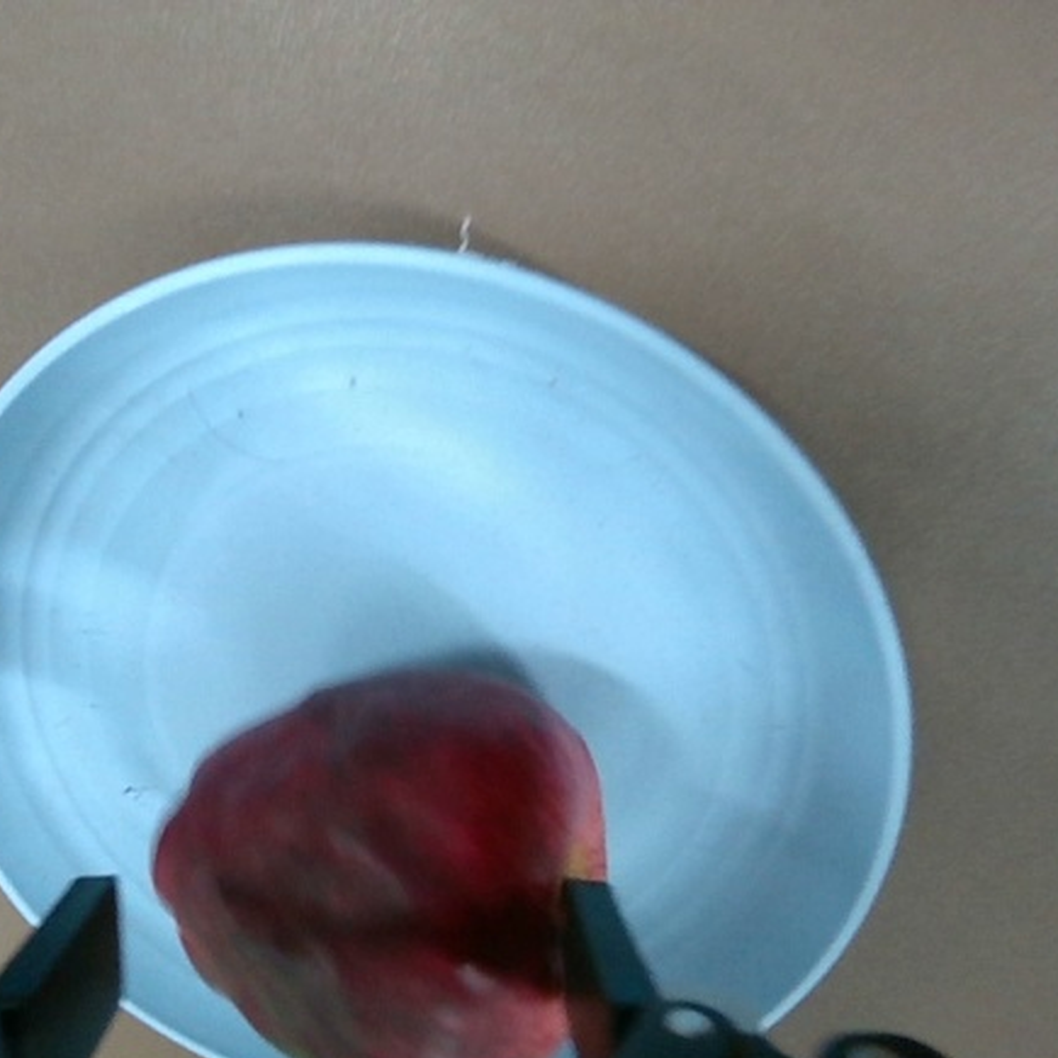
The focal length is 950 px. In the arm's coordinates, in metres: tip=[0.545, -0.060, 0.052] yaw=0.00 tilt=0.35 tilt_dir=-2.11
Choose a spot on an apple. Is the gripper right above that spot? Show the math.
Apple: at (380, 876)
Spot straight below the gripper: (340, 950)
Error right in the image ≈ 0.009 m
Error up in the image ≈ 0.022 m
Image right, in the arm's axes = (cos(yaw), sin(yaw)) = (cos(0.00), sin(0.00)) = (1.000, 0.000)
Image up, in the arm's axes = (-sin(yaw), cos(yaw)) = (0.000, 1.000)
Move = error right · image right + error up · image up = 0.009 · (1.000, 0.000) + 0.022 · (0.000, 1.000) = (0.009, 0.022) m
New position = tip + move = (0.545, -0.060) + (0.009, 0.022) = (0.554, -0.038) m
Length of the move = √(0.009² + 0.022²) = 0.024 m
Lined up (within 0.02 m)? 0.024 ≥ 0.02, so no
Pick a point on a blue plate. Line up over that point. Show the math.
Blue plate: at (341, 490)
Spot straight below the gripper: (340, 950)
Error right in the image ≈ -0.010 m
Error up in the image ≈ 0.066 m
Image right, in the arm's axes = (cos(yaw), sin(yaw)) = (cos(0.00), sin(0.00)) = (1.000, 0.000)
Image up, in the arm's axes = (-sin(yaw), cos(yaw)) = (0.000, 1.000)
Move = error right · image right + error up · image up = -0.010 · (1.000, 0.000) + 0.066 · (0.000, 1.000) = (-0.010, 0.066) m
New position = tip + move = (0.545, -0.060) + (-0.010, 0.066) = (0.535, 0.006) m
Length of the move = √((-0.010)² + 0.066²) = 0.067 m
Lined up to begin with (within 0.02 m)? 0.067 ≥ 0.02, so no
